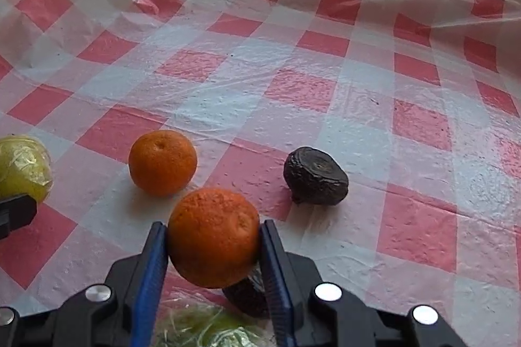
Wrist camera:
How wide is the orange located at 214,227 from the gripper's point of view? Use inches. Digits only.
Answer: 1.3
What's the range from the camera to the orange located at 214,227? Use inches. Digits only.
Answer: 4.3
